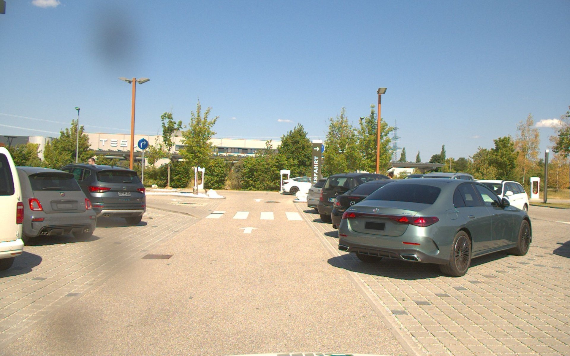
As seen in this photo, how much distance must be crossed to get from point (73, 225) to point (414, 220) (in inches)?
265

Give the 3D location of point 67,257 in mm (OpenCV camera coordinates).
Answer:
(-3974, 1409, 8586)

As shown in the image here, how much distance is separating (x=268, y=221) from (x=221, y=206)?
21.4 feet

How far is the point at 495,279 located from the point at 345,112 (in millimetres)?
21171

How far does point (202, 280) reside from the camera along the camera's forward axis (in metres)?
6.93

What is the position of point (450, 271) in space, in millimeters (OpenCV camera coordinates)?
(2510, 1431, 7491)

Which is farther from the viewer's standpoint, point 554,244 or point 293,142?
point 293,142

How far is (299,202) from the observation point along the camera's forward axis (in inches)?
935

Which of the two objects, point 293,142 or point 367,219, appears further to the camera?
point 293,142

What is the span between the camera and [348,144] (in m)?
27.7

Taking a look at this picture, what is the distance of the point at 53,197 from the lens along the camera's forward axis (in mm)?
9719

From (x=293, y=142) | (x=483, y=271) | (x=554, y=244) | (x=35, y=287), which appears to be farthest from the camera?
(x=293, y=142)

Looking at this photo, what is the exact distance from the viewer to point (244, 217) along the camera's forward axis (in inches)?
675

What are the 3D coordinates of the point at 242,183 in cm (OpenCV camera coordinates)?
(-411, 69, 4186)

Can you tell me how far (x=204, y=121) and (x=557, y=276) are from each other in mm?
21891

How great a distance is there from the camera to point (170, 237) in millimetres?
11712

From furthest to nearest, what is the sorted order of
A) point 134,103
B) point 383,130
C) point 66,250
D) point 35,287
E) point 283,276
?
point 383,130
point 134,103
point 66,250
point 283,276
point 35,287

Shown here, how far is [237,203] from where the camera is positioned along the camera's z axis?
908 inches

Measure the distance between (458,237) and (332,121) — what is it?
67.2 ft

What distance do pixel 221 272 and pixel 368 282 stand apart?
90.9 inches

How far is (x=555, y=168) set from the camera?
57.3 m

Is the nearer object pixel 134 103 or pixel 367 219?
pixel 367 219

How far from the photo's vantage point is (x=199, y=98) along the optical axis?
2756cm
